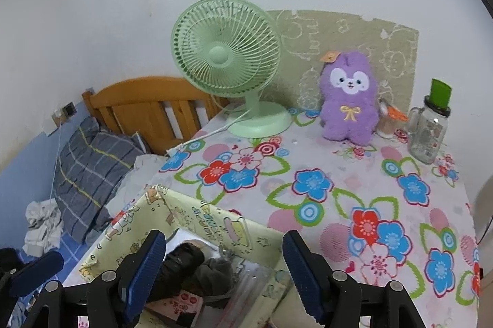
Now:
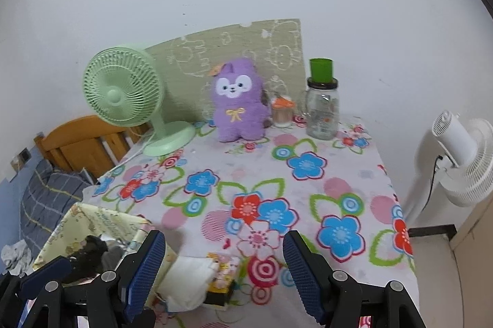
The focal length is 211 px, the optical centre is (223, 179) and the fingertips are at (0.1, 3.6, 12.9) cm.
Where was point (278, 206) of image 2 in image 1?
[395, 229]
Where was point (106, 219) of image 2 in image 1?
[208, 219]
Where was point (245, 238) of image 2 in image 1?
[367, 262]
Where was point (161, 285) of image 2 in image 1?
[280, 315]
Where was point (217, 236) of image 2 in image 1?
[339, 256]
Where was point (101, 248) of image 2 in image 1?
[197, 260]
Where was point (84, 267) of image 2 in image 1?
[170, 285]
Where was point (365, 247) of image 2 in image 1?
[455, 285]
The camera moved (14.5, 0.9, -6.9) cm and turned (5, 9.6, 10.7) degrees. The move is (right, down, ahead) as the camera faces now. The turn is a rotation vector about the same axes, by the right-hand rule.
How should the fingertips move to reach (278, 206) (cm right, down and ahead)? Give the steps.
In image 1: (395, 229)
Lens distortion: too large to triangulate
Depth ~ 34.8 cm
Right of the camera ~ 9.3 cm
Down from the camera ~ 4.4 cm
Offset = (right, down, depth) - fingertips = (9.3, 4.4, 34.8) - (0.1, 3.6, 12.9) = (9.2, 0.8, 21.9) cm
Would the fingertips close on that exact spot? no
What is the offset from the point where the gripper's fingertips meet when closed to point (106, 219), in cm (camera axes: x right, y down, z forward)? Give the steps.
In image 1: (208, 219)
Lens distortion: too large to triangulate
Depth ~ 30.0 cm
Right of the camera ~ -19.0 cm
Down from the camera ~ 6.4 cm
Offset = (right, down, depth) - fingertips = (-19.0, 6.4, 30.0) - (0.1, 3.6, 12.9) = (-19.1, 2.8, 17.1) cm
Would the fingertips close on that exact spot? no
